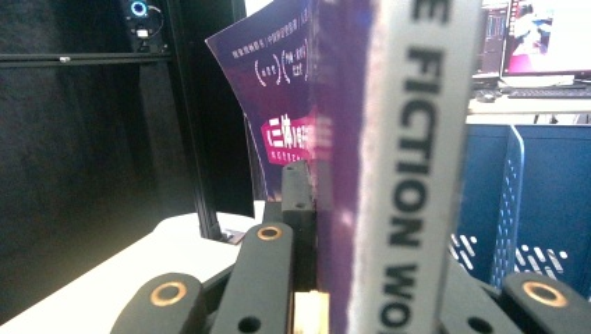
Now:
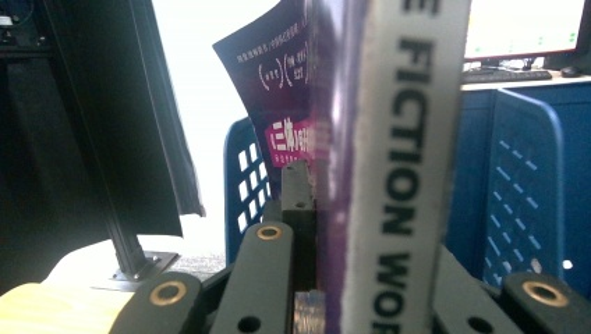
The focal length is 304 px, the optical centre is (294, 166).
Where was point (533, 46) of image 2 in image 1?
out of view
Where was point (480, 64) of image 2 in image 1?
[573, 78]
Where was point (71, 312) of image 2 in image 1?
[194, 251]
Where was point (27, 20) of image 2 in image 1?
[157, 32]
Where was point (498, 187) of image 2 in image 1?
[503, 190]
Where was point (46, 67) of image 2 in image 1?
[165, 68]
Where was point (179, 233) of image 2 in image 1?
[251, 214]
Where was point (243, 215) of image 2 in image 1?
hidden
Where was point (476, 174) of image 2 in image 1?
[492, 181]
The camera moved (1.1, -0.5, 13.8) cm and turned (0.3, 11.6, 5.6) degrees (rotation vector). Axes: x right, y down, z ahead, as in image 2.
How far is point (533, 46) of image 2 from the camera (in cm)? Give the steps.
In image 1: out of view, so can't triangulate
Estimated depth ~ 145.6 cm
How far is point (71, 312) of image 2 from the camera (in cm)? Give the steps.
In image 1: (194, 251)
Lens distortion: small
With the camera's turn undone = (194, 251) rotated by (-0.3, -11.6, -5.6) degrees = (130, 274)
Parallax in x = 130 - 71 = 59 px
Pixels from centre = 130 - 294 = -164 px
Depth = (focal length * move right - pixels from centre * move ahead) / parallax = (304 * 1.1 - (-164) * 13.8) / 59 = (334.4 - (-2263.2)) / 59 = 2597.6 / 59 = 44.0 cm
